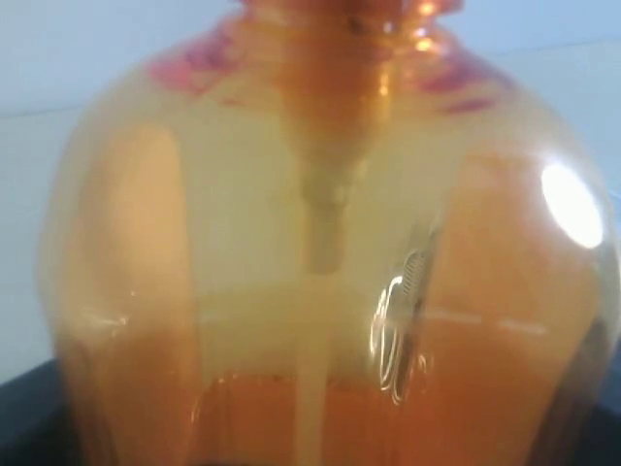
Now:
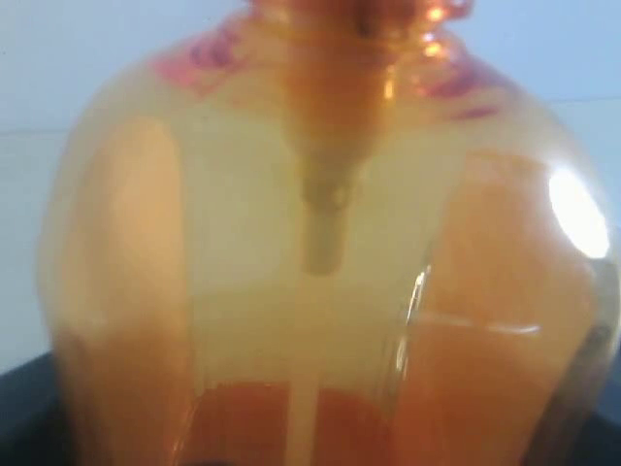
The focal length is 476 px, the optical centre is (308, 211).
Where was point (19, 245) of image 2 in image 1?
[30, 232]
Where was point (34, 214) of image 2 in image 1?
[40, 200]
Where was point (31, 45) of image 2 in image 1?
[24, 29]
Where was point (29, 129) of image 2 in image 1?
[27, 110]
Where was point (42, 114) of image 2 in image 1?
[38, 95]
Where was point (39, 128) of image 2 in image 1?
[36, 109]
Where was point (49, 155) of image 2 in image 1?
[48, 138]
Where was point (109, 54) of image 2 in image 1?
[100, 36]
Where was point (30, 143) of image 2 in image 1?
[29, 125]
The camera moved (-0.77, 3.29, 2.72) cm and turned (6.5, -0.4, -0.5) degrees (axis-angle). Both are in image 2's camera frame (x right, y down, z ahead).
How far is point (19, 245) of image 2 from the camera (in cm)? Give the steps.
In image 1: (30, 232)
Lens distortion: small
Corrected for the turn = (30, 232) rotated by (-6.5, 0.4, 0.5) degrees = (31, 284)
Disparity in y = 284 − 245 = 39 px
Pixels from centre = 284 − 211 = 73 px
Depth = (focal length × move down − pixels from centre × move ahead) / disparity = (476 × 3.29 − 73 × 2.72) / 39 = (1566.04 − 198.56) / 39 = 1367.48 / 39 = 35.1 cm
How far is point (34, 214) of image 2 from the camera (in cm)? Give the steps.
In image 1: (40, 200)
Lens distortion: small
Corrected for the turn = (40, 200) rotated by (-6.5, 0.4, 0.5) degrees = (43, 252)
Disparity in y = 252 − 214 = 38 px
Pixels from centre = 252 − 211 = 41 px
Depth = (focal length × move down − pixels from centre × move ahead) / disparity = (476 × 3.29 − 41 × 2.72) / 38 = (1566.04 − 111.52) / 38 = 1454.52 / 38 = 38.3 cm
